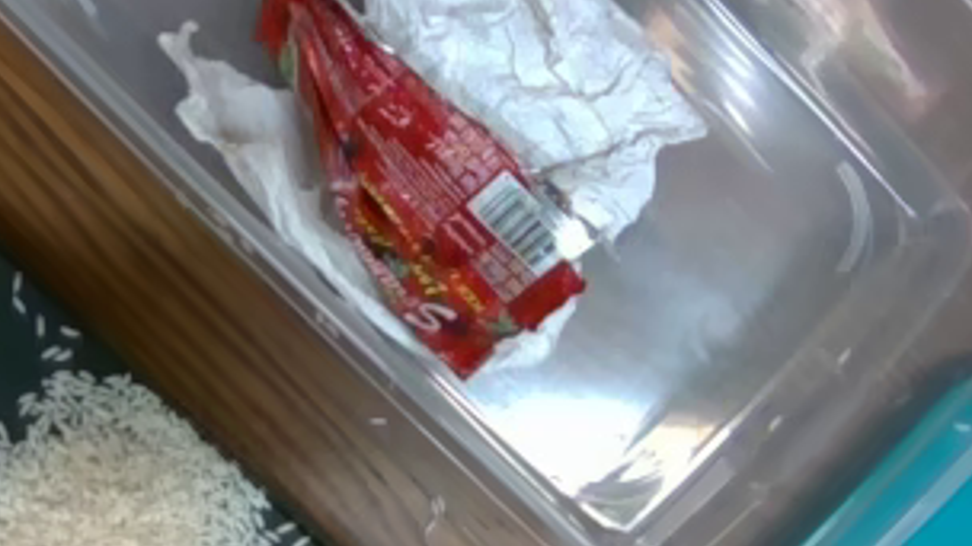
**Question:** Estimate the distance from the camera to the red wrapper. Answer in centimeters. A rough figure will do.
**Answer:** Estimated at 31 cm.

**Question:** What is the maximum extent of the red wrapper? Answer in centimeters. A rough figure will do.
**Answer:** Around 13 cm long.

